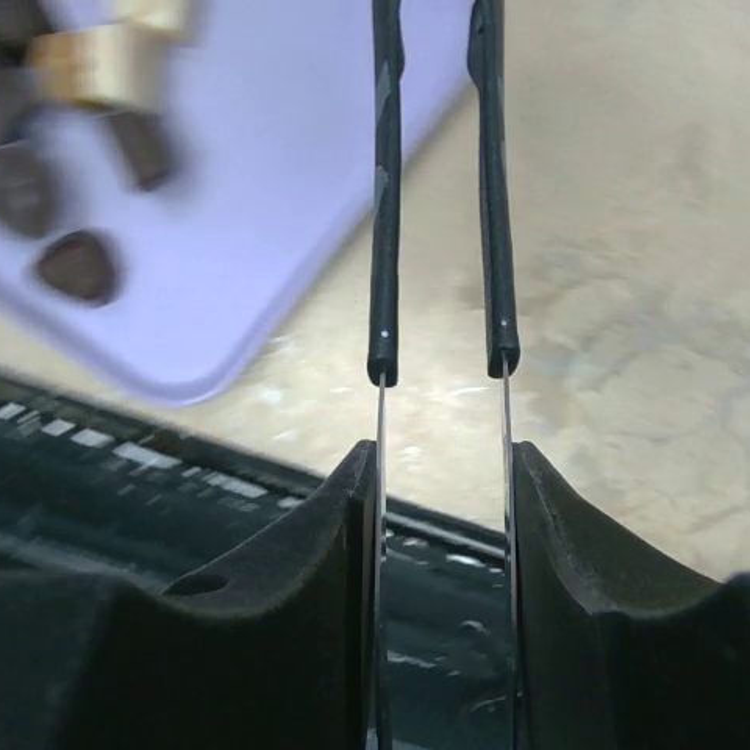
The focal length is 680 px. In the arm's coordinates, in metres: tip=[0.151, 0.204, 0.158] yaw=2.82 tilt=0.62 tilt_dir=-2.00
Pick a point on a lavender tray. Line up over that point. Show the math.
Lavender tray: at (228, 238)
Where the gripper would land: (423, 324)
Offset right in the image ≈ -0.080 m
Offset up in the image ≈ 0.038 m
Image right, in the arm's axes = (cos(yaw), sin(yaw)) = (cos(2.82), sin(2.82)) = (-0.949, 0.316)
Image up, in the arm's axes = (-sin(yaw), cos(yaw)) = (-0.316, -0.949)
Move = offset right * image right + offset up * image up = -0.080 * (-0.949, 0.316) + 0.038 * (-0.316, -0.949) = (0.064, -0.061) m
New position = tip + move = (0.151, 0.204) + (0.064, -0.061) = (0.215, 0.143) m
Length of the move = sqrt(0.064^2 + (-0.061)^2) = 0.088 m
Lined up already (within 0.02 m)? 0.088 >= 0.02, so no
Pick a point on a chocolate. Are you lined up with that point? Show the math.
Chocolate: at (11, 172)
Where the gripper would land: (423, 324)
Offset right in the image ≈ -0.150 m
Offset up in the image ≈ 0.064 m
Image right, in the arm's axes = (cos(yaw), sin(yaw)) = (cos(2.82), sin(2.82)) = (-0.949, 0.316)
Image up, in the arm's axes = (-sin(yaw), cos(yaw)) = (-0.316, -0.949)
Move = offset right * image right + offset up * image up = -0.150 * (-0.949, 0.316) + 0.064 * (-0.316, -0.949) = (0.122, -0.108) m
New position = tip + move = (0.151, 0.204) + (0.122, -0.108) = (0.273, 0.096) m
Length of the move = sqrt(0.122^2 + (-0.108)^2) = 0.163 m
Lined up (within 0.02 m)? 0.163 >= 0.02, so no
